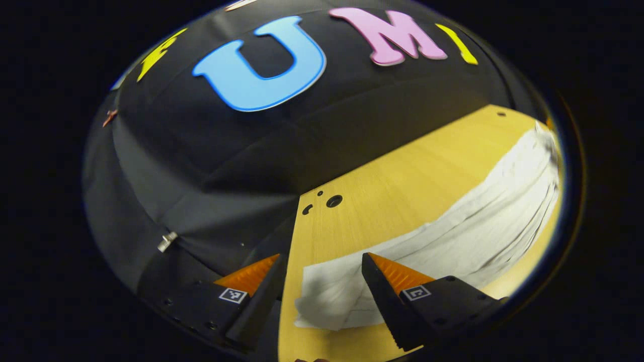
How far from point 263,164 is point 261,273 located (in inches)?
16.63

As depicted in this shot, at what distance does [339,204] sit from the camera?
44.6 centimetres

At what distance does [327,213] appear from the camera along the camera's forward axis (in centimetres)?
43.7

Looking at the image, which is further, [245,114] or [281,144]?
[281,144]

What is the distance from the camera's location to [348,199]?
44.5cm

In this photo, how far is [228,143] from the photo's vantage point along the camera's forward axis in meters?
0.384

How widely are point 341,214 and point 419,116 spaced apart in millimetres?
429

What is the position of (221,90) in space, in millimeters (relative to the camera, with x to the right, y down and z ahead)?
(-239, -255, 268)

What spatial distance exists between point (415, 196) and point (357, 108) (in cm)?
28.7

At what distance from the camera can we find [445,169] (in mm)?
324

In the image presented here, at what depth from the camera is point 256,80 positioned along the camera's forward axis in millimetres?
274

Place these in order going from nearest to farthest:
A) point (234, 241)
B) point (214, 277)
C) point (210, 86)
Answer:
point (210, 86) → point (214, 277) → point (234, 241)

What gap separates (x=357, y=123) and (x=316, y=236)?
1.169 ft

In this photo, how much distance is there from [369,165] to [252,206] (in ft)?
1.514

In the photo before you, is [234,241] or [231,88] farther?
[234,241]

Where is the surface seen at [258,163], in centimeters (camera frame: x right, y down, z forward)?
(-19.2, -7.1, 46.3)

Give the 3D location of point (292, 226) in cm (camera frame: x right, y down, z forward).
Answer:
(-12.4, 20.9, 65.7)

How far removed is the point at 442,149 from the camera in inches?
15.45

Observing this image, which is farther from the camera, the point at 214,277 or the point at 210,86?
the point at 214,277

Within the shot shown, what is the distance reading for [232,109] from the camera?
31.5cm

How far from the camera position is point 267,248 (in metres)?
0.582

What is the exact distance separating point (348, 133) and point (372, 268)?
40.9 centimetres

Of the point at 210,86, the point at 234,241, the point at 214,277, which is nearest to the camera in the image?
the point at 210,86
